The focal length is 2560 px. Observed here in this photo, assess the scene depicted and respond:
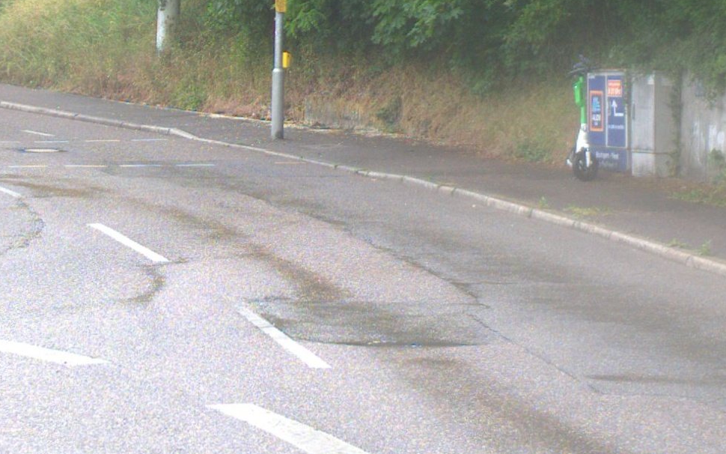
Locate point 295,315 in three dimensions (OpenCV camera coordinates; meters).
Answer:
(-0.41, 0.53, 15.63)

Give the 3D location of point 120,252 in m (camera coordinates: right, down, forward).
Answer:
(-1.85, 0.19, 19.51)

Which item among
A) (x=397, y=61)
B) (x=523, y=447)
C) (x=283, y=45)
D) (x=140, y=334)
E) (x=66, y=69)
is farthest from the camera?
(x=66, y=69)

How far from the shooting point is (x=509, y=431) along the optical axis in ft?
36.5

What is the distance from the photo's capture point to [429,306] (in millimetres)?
16139

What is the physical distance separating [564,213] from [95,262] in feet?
18.8

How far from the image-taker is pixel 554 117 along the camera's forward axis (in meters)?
30.7

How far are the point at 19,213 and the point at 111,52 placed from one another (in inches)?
824

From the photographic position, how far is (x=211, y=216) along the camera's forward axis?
22.8 m

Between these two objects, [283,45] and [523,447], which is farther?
[283,45]

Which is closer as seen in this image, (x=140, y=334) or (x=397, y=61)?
(x=140, y=334)

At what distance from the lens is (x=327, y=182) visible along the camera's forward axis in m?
27.9

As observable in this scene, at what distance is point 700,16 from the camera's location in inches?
1035

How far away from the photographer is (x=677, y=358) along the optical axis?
1382 centimetres

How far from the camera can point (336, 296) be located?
54.5 feet

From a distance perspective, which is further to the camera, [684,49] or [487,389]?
[684,49]

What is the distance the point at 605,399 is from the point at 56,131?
948 inches

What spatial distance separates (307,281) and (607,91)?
999 cm

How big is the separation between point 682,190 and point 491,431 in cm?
1458

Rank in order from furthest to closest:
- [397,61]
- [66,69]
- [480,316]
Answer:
[66,69] > [397,61] > [480,316]

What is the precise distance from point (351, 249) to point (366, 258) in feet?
1.72

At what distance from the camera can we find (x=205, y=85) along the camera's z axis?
40370 mm

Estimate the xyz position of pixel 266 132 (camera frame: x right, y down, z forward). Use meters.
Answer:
(-1.31, -1.27, 34.84)
